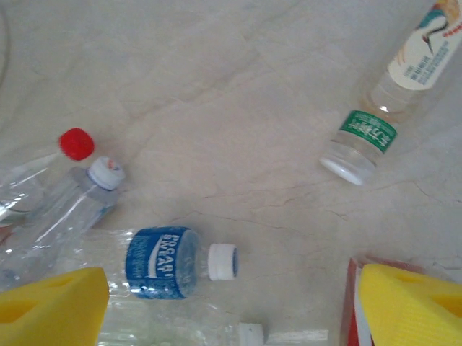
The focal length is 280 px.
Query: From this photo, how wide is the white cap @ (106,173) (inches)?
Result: 1.3
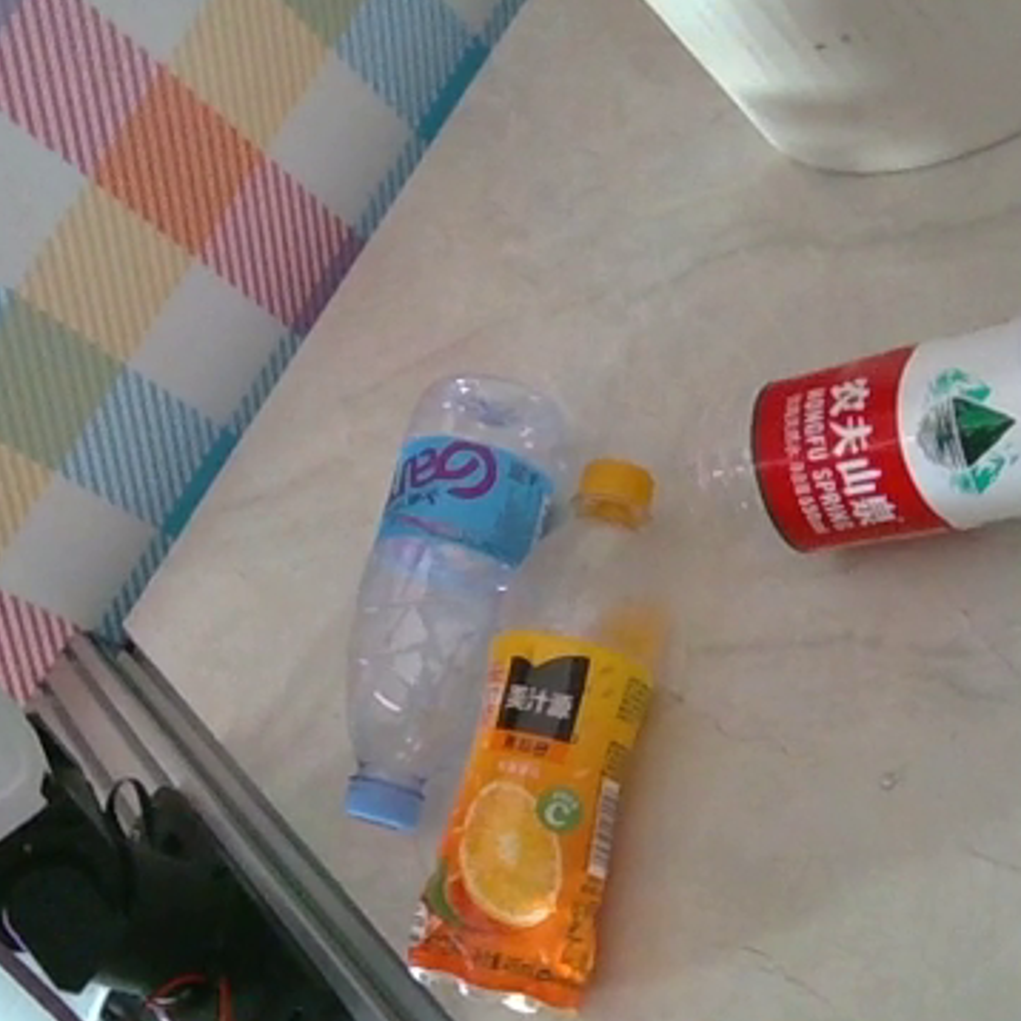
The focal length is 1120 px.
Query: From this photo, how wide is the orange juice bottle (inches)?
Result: 2.2
